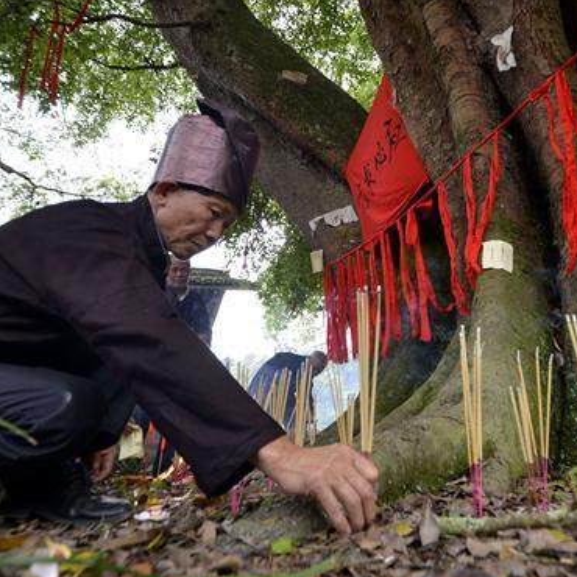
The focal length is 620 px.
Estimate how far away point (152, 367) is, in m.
0.919
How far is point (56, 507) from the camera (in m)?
1.320
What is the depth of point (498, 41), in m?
1.729
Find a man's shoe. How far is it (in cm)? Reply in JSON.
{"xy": [66, 499], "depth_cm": 133.4}
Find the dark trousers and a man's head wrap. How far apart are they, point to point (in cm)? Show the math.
Dark trousers: pixel (5, 451), depth ~ 112.5 cm
Man's head wrap: pixel (211, 153), depth ~ 137.7 cm
Offset in the image plane ~ 66.6 cm
Depth offset = 137.7 - 112.5 = 25.2 cm
Distance = sqrt(offset in the image plane**2 + depth offset**2) = sqrt(66.6**2 + 25.2**2) = 71.2 cm
